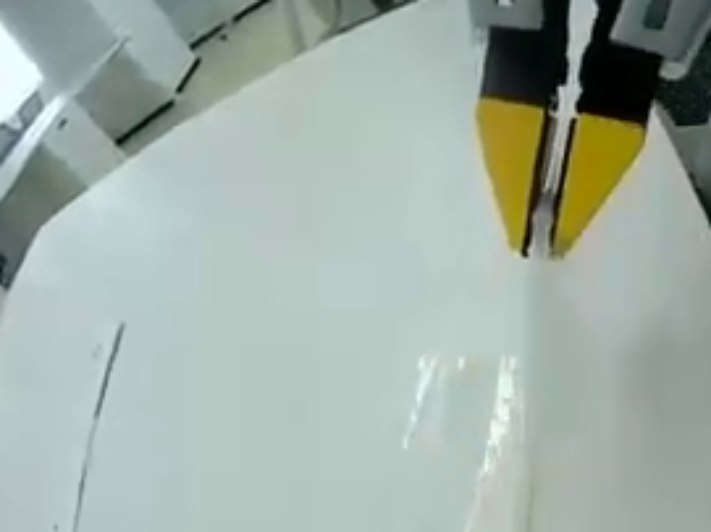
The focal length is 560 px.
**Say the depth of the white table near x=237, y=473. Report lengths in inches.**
14.9 inches

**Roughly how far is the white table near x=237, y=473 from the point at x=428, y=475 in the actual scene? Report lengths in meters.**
0.156 meters

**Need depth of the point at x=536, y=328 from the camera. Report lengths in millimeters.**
313 millimeters

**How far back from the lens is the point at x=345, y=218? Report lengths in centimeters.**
48.7 centimeters

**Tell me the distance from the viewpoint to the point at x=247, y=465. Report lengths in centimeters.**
37.7 centimeters

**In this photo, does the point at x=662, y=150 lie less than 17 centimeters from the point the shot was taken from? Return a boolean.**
false

